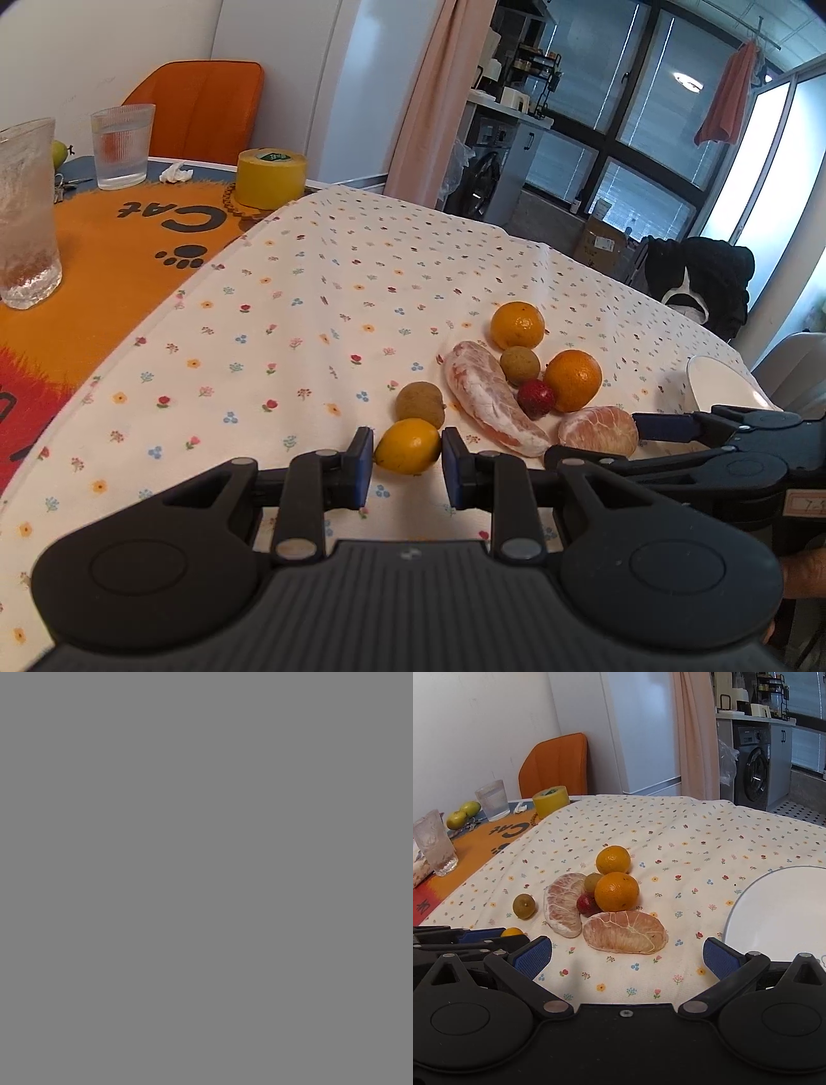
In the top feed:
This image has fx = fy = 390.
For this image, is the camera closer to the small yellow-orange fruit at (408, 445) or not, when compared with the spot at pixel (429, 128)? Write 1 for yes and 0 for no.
1
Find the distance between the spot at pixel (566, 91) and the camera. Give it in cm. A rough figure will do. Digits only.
215
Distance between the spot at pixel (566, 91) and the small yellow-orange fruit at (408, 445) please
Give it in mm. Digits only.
2959
